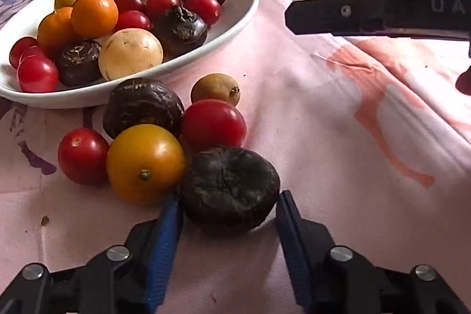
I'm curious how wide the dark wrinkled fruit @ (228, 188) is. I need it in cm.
3.7 centimetres
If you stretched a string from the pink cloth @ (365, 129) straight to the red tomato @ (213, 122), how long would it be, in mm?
92 millimetres
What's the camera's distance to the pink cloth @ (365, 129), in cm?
16.1 centimetres
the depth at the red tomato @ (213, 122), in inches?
5.5 inches
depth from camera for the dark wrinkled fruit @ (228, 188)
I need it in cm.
11.1 centimetres
